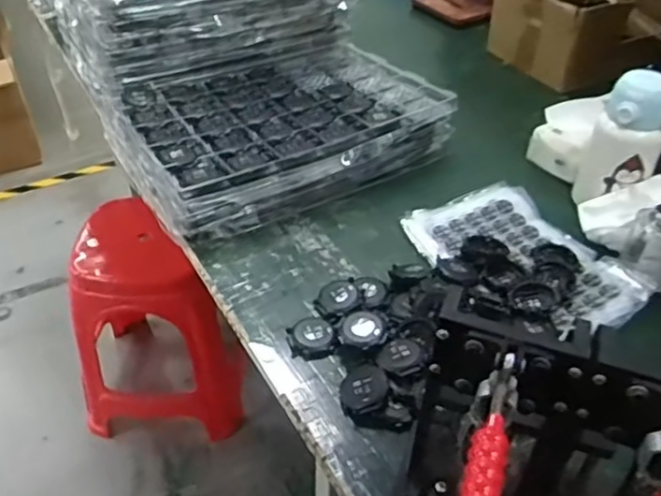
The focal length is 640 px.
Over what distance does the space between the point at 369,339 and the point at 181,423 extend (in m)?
0.901

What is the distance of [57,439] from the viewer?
4.630 feet

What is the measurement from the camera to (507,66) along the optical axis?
123.2 centimetres

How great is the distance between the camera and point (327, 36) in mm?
1127

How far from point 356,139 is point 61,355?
1.097m

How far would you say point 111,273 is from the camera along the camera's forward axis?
1273 millimetres

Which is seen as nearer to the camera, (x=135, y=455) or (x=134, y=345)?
(x=135, y=455)

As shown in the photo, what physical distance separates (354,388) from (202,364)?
2.502 ft

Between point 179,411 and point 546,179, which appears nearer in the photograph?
point 546,179

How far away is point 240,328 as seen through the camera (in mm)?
695

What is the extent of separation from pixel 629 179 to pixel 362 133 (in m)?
0.348

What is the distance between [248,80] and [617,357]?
732mm

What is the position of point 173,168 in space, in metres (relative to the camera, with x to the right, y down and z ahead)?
(-0.194, -0.098, 0.787)

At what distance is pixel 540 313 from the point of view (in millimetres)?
699

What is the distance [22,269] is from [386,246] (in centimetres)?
140.8

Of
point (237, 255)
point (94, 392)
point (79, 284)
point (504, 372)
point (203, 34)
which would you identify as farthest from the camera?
point (94, 392)

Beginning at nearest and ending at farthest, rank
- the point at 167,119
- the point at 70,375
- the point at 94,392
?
the point at 167,119 → the point at 94,392 → the point at 70,375

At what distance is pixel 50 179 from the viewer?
2.158 meters

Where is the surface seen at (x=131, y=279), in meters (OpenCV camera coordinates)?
(-0.400, 0.063, 1.273)

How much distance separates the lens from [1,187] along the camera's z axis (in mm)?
2131

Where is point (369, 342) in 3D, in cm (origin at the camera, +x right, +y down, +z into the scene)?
(4.0, 9.7, 65.4)

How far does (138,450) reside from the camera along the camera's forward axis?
1407mm

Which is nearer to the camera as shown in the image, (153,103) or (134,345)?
(153,103)
